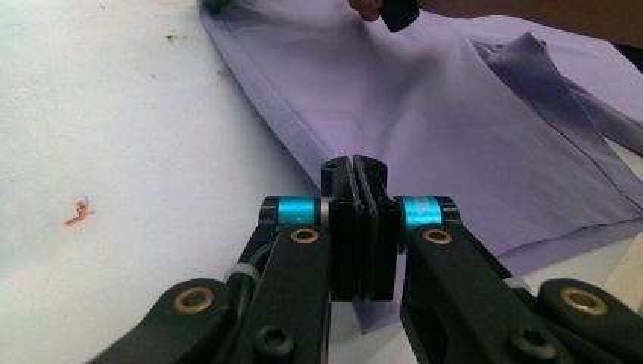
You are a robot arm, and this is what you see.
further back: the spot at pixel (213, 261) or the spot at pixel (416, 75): spot at pixel (416, 75)
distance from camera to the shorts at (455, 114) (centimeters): 21.9
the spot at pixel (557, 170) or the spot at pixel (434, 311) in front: spot at pixel (434, 311)
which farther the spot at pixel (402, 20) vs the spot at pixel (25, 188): spot at pixel (402, 20)
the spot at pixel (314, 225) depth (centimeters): 7.8
